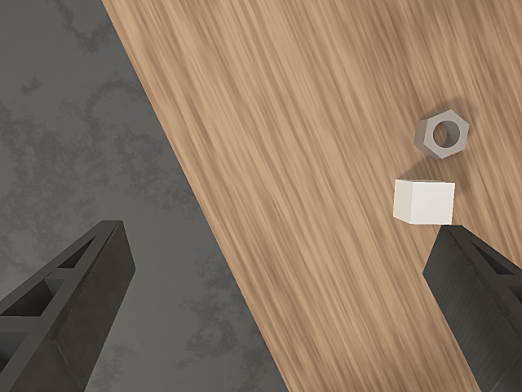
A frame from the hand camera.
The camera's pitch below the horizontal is 83 deg.
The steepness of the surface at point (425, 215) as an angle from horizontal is 0 deg.
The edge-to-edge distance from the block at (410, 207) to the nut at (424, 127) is 0.014m.
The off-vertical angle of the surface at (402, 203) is 0 deg.
